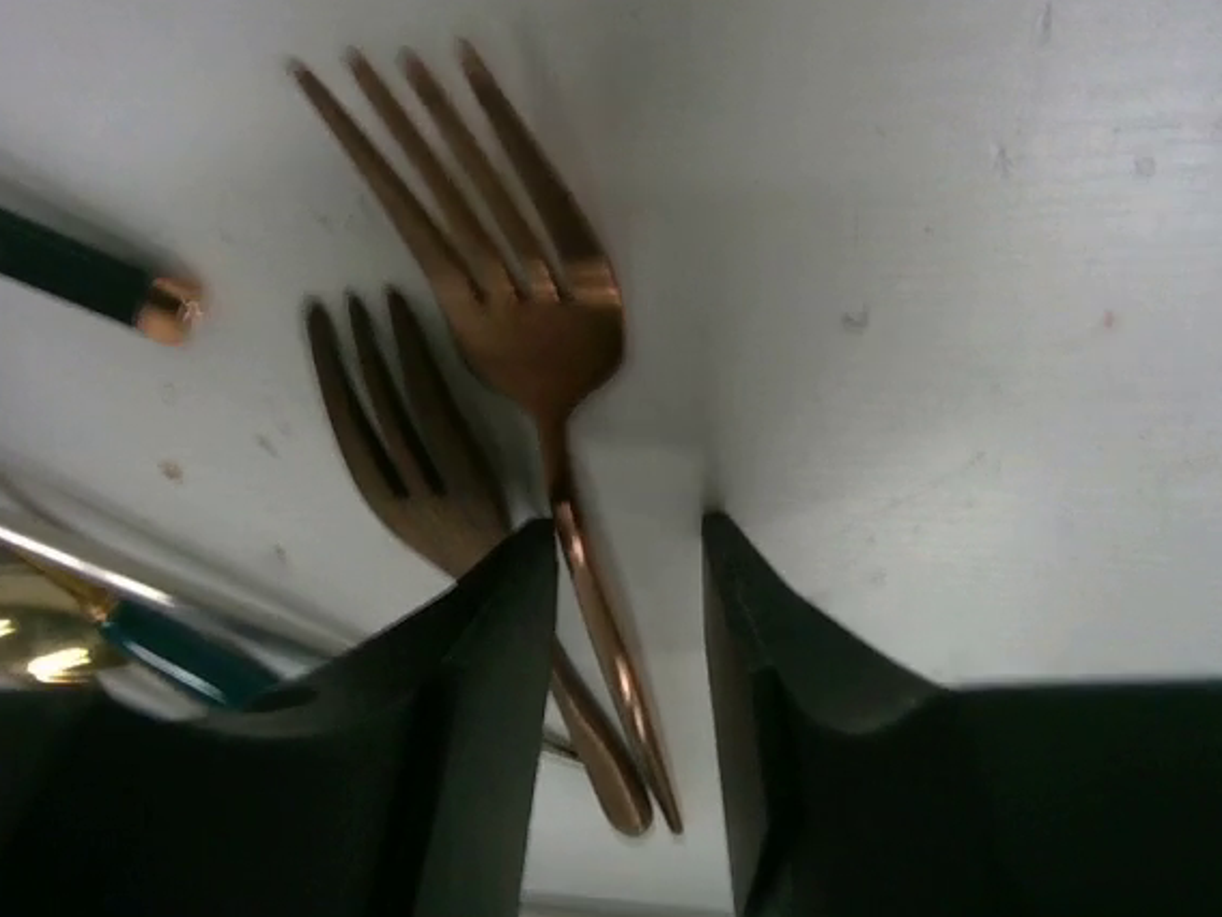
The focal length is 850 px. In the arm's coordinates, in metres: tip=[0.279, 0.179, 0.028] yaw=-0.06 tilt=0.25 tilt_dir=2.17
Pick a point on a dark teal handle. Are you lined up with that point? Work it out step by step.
Dark teal handle: pixel (199, 664)
Going straight down, the gripper lands at: (633, 522)
Offset right in the image ≈ -0.103 m
Offset up in the image ≈ -0.055 m
Image right, in the arm's axes = (cos(yaw), sin(yaw)) = (cos(-0.06), sin(-0.06)) = (0.998, -0.060)
Image up, in the arm's axes = (-sin(yaw), cos(yaw)) = (0.060, 0.998)
Move = offset right × image right + offset up × image up = -0.103 × (0.998, -0.060) + (-0.055) × (0.060, 0.998) = (-0.106, -0.049) m
Target = tip + move = (0.279, 0.179) + (-0.106, -0.049) = (0.173, 0.130) m
Distance to move = √((-0.106)² + (-0.049)²) = 0.117 m
Lined up (within 0.02 m)? 0.117 ≥ 0.02, so no
